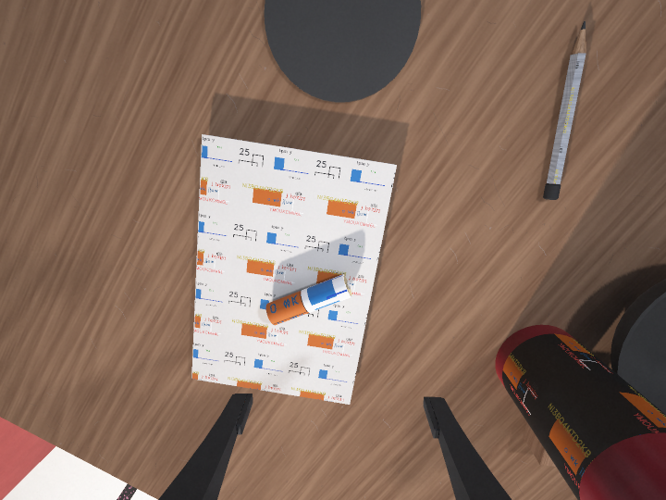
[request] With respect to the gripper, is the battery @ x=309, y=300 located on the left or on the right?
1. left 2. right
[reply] 1
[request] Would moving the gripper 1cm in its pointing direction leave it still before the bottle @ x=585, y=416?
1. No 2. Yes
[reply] 2
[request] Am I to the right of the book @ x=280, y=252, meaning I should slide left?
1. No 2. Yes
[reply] 2
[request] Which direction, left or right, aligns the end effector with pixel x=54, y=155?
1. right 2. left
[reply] 2
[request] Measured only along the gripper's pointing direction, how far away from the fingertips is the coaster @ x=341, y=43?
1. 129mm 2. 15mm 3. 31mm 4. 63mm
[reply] 1
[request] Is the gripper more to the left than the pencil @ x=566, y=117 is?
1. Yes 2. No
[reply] 1
